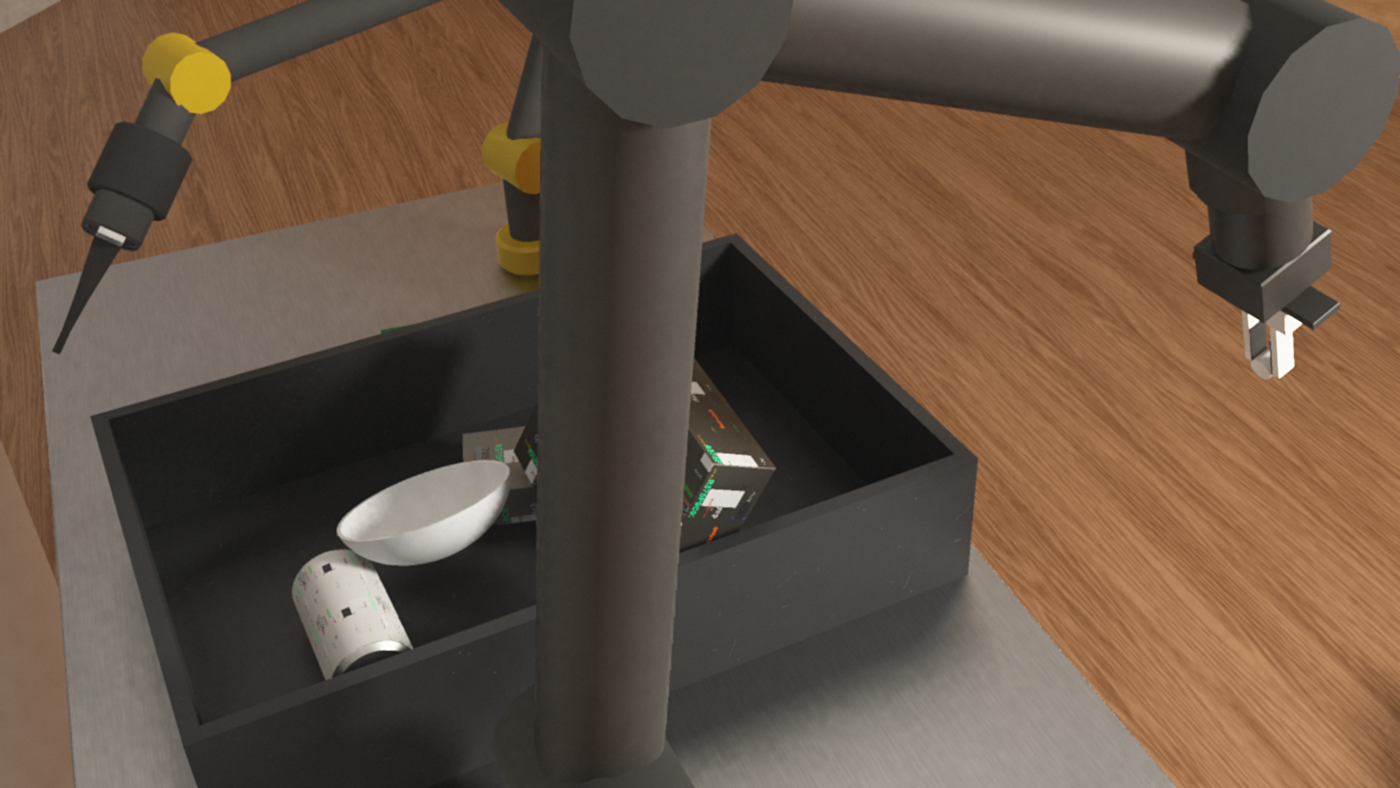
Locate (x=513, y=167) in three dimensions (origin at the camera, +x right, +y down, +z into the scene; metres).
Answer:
(-0.192, -0.233, 1.551)

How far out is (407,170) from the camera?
3228 millimetres

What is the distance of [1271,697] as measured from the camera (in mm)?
1931

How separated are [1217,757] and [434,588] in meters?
1.096

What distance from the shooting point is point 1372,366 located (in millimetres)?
2509

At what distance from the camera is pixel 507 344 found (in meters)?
1.379

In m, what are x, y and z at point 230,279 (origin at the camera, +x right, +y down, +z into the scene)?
(-0.513, -0.125, 1.650)

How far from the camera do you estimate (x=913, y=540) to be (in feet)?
3.835

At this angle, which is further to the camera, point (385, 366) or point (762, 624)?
point (385, 366)

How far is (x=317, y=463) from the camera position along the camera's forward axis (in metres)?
1.353

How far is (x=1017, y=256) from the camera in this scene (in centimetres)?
284.1

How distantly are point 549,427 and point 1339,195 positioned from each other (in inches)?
103.02

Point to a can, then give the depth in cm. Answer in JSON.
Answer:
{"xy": [347, 613], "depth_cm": 111.5}

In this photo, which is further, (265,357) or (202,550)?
(265,357)

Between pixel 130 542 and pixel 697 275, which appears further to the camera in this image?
pixel 130 542

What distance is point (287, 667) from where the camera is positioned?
116.4 cm

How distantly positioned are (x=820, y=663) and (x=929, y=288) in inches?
66.63

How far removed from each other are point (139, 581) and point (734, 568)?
425 millimetres
